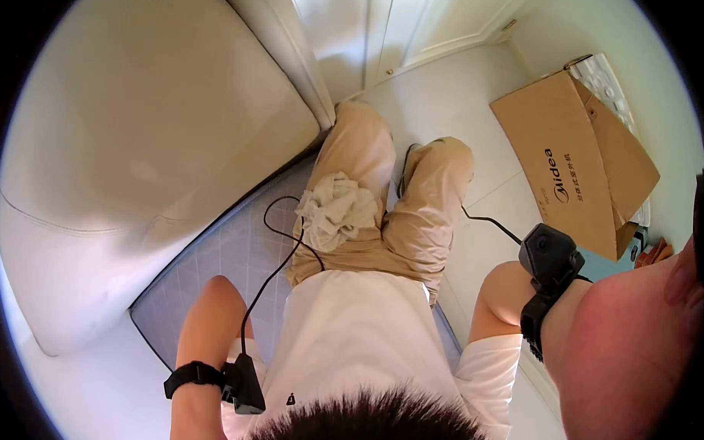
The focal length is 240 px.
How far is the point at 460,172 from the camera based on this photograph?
50.7 cm

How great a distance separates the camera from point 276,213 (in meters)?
0.666

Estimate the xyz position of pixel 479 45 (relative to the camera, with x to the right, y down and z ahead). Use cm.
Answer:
(59.6, -82.8, 75.4)

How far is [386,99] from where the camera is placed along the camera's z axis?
3.236ft

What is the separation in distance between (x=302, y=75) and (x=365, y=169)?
26.9 cm

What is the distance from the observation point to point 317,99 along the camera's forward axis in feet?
1.199

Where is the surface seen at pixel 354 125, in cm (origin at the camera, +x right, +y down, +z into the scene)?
(0.4, -20.5, 48.0)

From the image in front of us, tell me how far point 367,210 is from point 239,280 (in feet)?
1.672

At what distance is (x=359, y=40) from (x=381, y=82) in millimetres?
437

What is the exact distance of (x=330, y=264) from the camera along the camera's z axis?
1.786 ft

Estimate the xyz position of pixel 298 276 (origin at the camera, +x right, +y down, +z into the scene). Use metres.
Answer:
(-0.132, 0.137, 0.557)

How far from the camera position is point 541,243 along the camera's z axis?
0.102m

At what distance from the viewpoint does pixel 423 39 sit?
637 millimetres

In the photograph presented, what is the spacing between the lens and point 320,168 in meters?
0.533

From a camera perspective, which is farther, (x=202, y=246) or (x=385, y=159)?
(x=202, y=246)

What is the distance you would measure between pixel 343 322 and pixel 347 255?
18.5 cm

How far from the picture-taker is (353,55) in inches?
23.52

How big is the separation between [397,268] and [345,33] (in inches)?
24.37

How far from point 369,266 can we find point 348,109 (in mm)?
369
